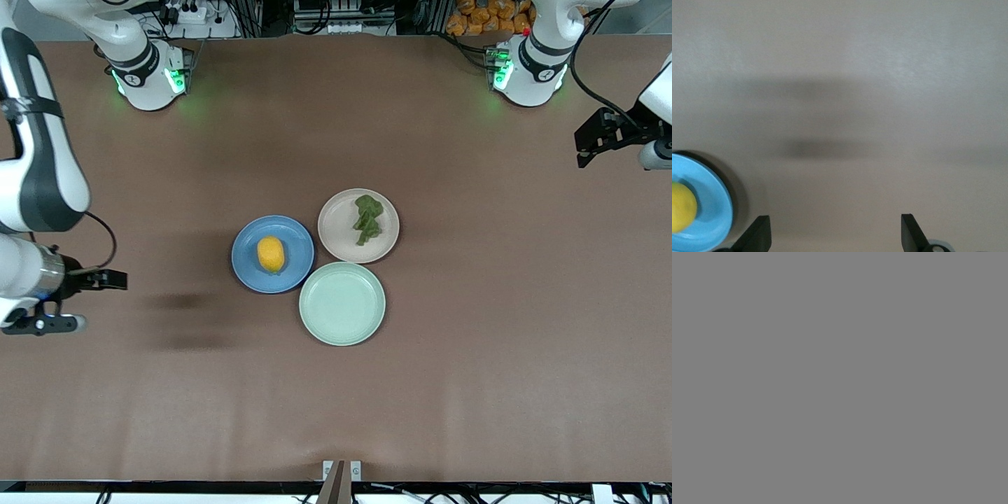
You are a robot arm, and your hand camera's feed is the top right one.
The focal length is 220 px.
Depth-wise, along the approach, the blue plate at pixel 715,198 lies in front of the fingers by 23.0cm.
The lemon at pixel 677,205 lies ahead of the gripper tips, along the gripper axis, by 18.8cm.
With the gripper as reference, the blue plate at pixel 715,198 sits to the left.
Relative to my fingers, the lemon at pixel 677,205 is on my left.
